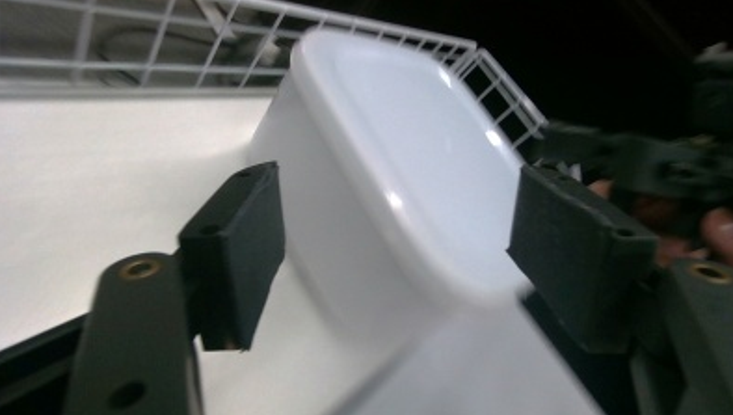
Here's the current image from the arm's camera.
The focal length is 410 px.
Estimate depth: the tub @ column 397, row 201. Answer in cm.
~29.1 centimeters
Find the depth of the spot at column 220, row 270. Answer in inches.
~3.0 inches
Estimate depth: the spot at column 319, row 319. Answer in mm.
~387 millimeters
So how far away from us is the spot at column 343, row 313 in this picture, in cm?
~38.9 centimeters
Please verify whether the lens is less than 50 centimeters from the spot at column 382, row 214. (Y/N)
Y
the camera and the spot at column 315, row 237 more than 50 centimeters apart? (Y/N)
N
